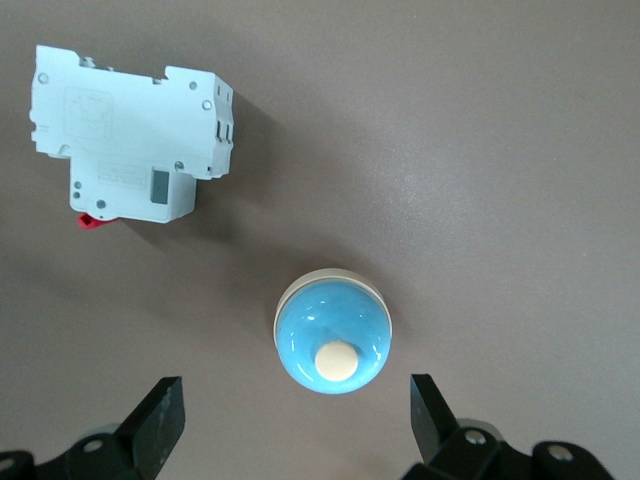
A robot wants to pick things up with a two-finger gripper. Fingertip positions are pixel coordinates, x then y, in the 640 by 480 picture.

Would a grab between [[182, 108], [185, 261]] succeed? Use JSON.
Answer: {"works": false, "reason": "finger_hits_object"}

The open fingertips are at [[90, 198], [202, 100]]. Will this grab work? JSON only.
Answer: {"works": false, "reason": "finger_hits_object"}

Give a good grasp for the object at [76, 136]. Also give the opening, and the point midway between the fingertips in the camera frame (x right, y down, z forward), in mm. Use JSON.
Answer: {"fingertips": [[147, 56], [152, 235]], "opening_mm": 85, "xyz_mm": [-84, -45, 188]}

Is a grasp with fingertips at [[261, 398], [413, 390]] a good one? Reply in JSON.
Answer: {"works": false, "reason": "slips"}

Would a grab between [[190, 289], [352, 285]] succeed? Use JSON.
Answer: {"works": false, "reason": "finger_hits_object"}

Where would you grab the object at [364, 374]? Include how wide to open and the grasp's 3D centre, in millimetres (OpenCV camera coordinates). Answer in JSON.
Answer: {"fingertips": [[253, 331], [412, 320]], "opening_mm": 84, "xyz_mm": [5, 45, 204]}

